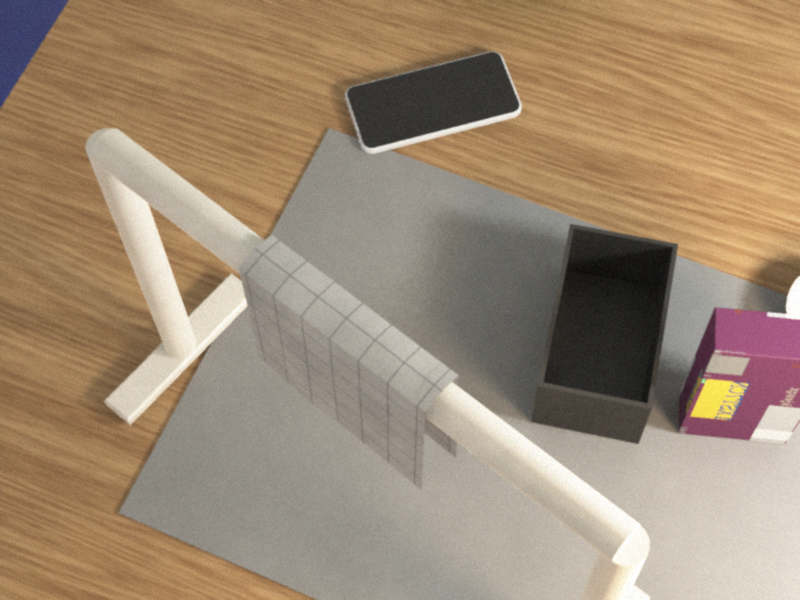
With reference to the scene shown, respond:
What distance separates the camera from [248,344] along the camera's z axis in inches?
49.18

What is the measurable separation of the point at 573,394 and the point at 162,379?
0.35 m

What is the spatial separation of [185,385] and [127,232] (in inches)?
9.47

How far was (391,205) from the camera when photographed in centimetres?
130.9

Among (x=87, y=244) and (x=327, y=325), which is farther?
(x=87, y=244)

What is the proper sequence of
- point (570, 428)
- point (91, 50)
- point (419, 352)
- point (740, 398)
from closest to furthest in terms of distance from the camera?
1. point (419, 352)
2. point (740, 398)
3. point (570, 428)
4. point (91, 50)

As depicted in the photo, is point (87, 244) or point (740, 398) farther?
point (87, 244)

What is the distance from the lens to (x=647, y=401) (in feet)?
3.74

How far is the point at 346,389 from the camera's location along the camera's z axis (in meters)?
0.92

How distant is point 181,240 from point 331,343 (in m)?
0.46

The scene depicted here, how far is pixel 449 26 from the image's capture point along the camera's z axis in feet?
4.60

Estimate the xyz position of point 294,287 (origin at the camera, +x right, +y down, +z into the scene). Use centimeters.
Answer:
(-6.6, -0.8, 88.2)

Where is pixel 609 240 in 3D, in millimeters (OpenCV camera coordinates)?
(178, -51, 1209)

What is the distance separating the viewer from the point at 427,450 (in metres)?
1.20

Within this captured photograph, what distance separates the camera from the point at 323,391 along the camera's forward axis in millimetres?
956

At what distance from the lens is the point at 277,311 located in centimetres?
90.0

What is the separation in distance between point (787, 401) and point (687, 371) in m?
0.13
